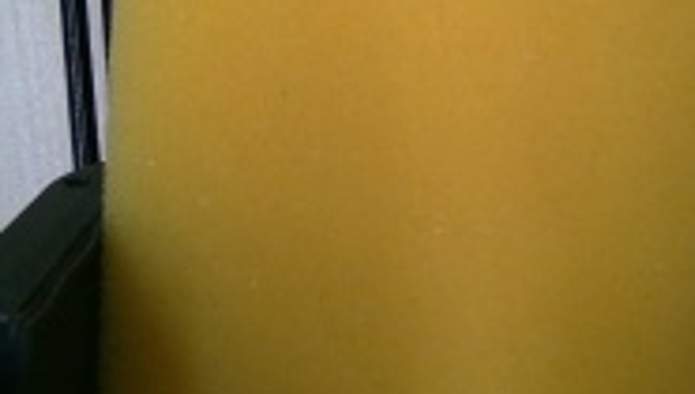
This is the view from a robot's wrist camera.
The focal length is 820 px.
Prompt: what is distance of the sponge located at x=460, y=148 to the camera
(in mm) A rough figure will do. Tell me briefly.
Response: The depth is 75 millimetres.

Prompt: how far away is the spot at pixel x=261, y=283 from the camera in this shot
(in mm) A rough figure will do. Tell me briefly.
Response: Looks like 77 millimetres.

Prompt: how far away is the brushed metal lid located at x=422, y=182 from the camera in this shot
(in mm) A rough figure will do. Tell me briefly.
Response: This photo doesn't show any brushed metal lid.

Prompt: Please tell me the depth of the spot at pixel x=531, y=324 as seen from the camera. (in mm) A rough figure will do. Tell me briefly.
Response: That's 76 millimetres.

